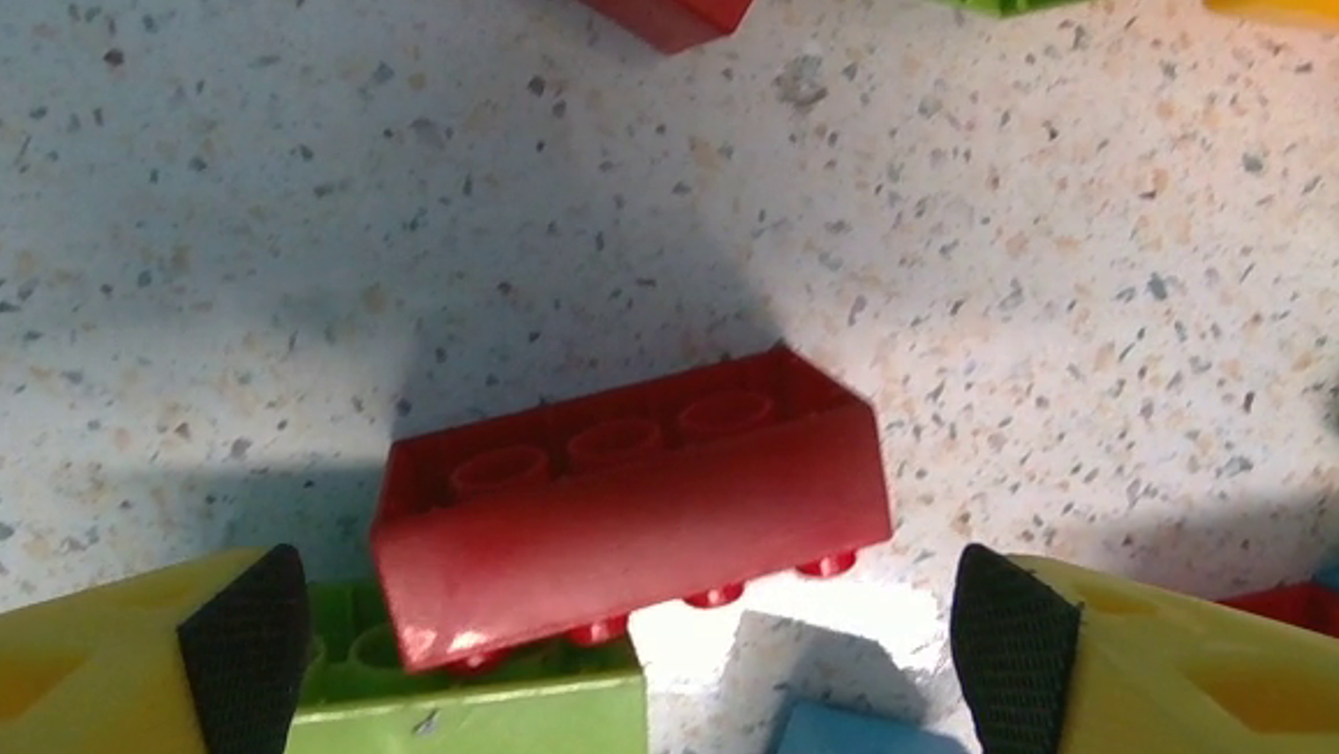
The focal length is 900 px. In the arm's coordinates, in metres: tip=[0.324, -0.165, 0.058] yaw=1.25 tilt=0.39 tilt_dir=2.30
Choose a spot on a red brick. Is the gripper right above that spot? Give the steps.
Red brick: pixel (632, 503)
Where the gripper would land: (605, 529)
Offset right in the image ≈ 0.004 m
Offset up in the image ≈ 0.003 m
Image right, in the arm's axes = (cos(yaw), sin(yaw)) = (cos(1.25), sin(1.25)) = (0.315, 0.949)
Image up, in the arm's axes = (-sin(yaw), cos(yaw)) = (-0.949, 0.315)
Move = offset right × image right + offset up × image up = 0.004 × (0.315, 0.949) + 0.003 × (-0.949, 0.315) = (-0.002, 0.005) m
New position = tip + move = (0.324, -0.165) + (-0.002, 0.005) = (0.322, -0.160) m
Length of the move = √((-0.002)² + 0.005²) = 0.005 m
Lined up (within 0.02 m)? 0.005 < 0.02, so yes
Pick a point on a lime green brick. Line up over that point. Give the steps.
Lime green brick: pixel (461, 720)
Where the gripper would land: (605, 529)
Offset right in the image ≈ -0.017 m
Offset up in the image ≈ -0.024 m
Image right, in the arm's axes = (cos(yaw), sin(yaw)) = (cos(1.25), sin(1.25)) = (0.315, 0.949)
Image up, in the arm's axes = (-sin(yaw), cos(yaw)) = (-0.949, 0.315)
Move = offset right × image right + offset up × image up = -0.017 × (0.315, 0.949) + (-0.024) × (-0.949, 0.315) = (0.017, -0.024) m
New position = tip + move = (0.324, -0.165) + (0.017, -0.024) = (0.341, -0.189) m
Length of the move = √(0.017² + (-0.024)²) = 0.029 m
Already lined up (within 0.02 m)? 0.029 ≥ 0.02, so no
